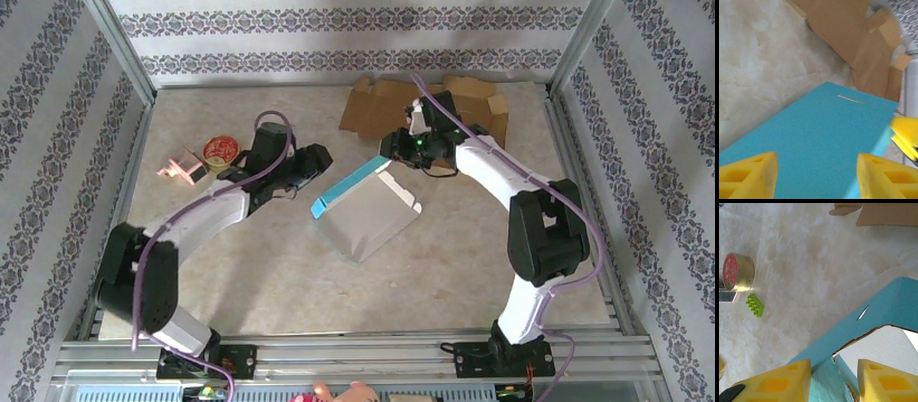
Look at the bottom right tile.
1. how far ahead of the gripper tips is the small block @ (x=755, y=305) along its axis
About 0.279m.
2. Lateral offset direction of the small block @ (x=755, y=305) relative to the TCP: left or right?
Left.
